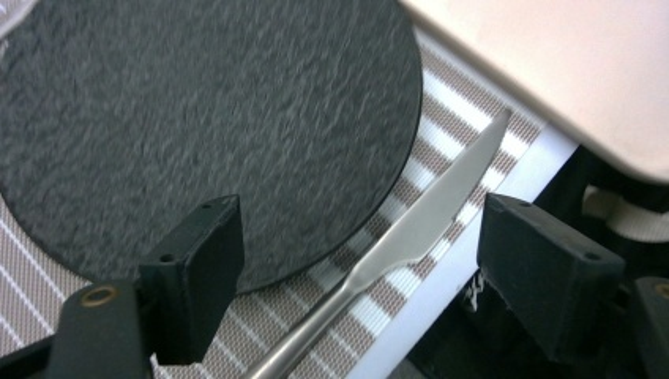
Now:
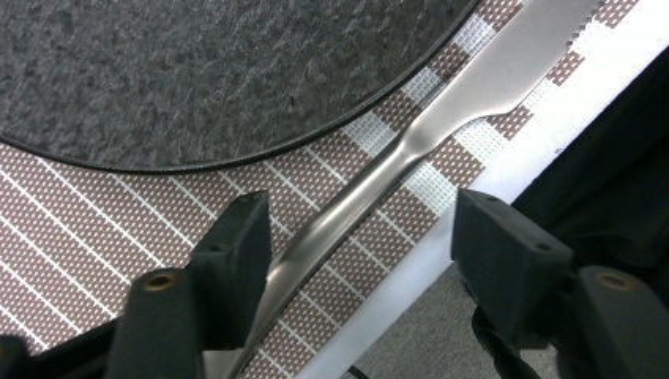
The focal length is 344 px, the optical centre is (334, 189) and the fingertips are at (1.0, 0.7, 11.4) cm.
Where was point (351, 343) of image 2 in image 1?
out of view
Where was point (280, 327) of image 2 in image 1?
out of view
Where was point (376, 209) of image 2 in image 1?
[330, 329]
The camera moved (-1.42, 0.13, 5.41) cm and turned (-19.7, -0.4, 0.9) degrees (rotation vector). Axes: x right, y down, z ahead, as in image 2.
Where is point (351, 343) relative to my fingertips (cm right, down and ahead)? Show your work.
Same point in image 1: out of view, so can't triangulate
Depth by eye ~ 11.9 cm
Right of the camera = (x - centre x) * depth / focal length = (351 - 334) * 11.9 / 344 = 0.6 cm
Down from the camera = (y - centre y) * depth / focal length = (343 - 189) * 11.9 / 344 = 5.3 cm
Offset = (right, down, depth) - fingertips = (0.6, 5.3, 11.9) - (1.0, 0.7, 11.4) = (-0.4, 4.6, 0.5) cm
Between the fingers? no
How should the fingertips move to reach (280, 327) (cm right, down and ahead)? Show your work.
Same point in image 1: out of view, so can't triangulate
Depth by eye ~ 11.9 cm
Right of the camera = (x - centre x) * depth / focal length = (280 - 334) * 11.9 / 344 = -1.9 cm
Down from the camera = (y - centre y) * depth / focal length = (327 - 189) * 11.9 / 344 = 4.8 cm
Offset = (right, down, depth) - fingertips = (-1.9, 4.8, 11.9) - (1.0, 0.7, 11.4) = (-2.9, 4.1, 0.5) cm
Between the fingers? no
